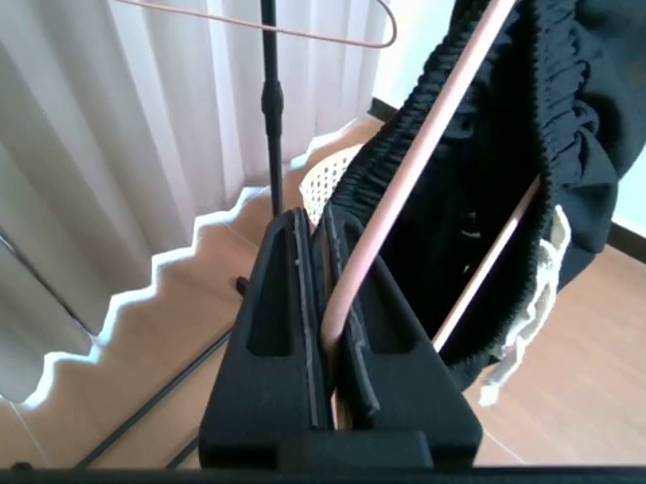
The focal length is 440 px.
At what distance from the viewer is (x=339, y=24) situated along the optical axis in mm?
1428

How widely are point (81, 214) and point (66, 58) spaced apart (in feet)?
1.256

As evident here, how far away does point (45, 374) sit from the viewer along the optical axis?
120.4 cm

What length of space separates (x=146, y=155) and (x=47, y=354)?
67.6cm

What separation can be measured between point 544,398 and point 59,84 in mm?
1428

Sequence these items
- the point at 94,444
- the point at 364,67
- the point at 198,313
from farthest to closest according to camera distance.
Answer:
the point at 364,67 > the point at 198,313 > the point at 94,444

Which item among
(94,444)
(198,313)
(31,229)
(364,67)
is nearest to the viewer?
(31,229)

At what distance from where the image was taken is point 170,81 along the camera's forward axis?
3.499ft

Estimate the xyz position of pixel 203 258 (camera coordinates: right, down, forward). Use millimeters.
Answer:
(-415, 58, 1480)

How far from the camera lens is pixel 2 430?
1108mm

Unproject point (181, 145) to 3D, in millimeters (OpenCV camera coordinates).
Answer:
(-414, -279, 1233)

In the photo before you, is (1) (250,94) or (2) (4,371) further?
(1) (250,94)

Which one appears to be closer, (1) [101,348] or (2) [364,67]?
(1) [101,348]

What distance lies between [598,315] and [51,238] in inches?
62.13

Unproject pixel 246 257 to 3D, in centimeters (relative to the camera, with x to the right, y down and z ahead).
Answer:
(-26.5, 5.2, 148.3)

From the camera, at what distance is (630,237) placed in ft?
5.027

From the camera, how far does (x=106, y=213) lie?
3.529ft

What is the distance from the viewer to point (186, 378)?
1.227 metres

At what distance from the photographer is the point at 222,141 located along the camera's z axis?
1296mm

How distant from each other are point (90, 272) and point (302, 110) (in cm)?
89.6

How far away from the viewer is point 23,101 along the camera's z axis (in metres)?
0.776

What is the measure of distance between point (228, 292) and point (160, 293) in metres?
0.223

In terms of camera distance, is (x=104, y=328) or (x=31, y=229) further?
(x=104, y=328)
